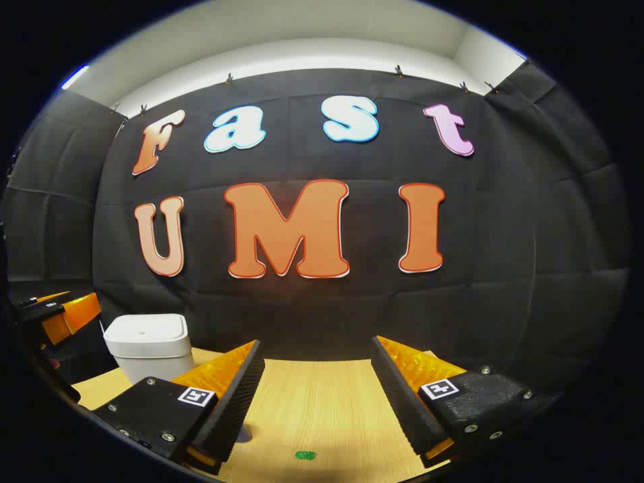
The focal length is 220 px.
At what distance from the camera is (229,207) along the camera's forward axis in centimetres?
62.4

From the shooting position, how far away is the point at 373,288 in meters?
0.638

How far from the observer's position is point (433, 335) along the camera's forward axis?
656mm

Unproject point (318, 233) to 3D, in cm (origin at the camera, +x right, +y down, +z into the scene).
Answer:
(-1.0, -2.6, 62.2)

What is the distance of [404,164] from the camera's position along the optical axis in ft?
2.065

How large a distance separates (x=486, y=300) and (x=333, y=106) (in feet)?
3.153

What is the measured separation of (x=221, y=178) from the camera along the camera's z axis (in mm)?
618

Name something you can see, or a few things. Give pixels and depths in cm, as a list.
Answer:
- desk (314,396): 44.6 cm

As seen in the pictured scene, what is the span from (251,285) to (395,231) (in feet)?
1.530

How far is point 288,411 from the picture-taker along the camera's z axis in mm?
376

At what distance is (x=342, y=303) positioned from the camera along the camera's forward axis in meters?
0.637

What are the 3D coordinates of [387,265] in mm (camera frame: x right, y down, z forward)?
(196, 76, 638)

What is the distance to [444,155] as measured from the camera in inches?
25.07

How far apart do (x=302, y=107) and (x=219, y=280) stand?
69.9 cm

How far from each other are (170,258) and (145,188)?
33.1 centimetres
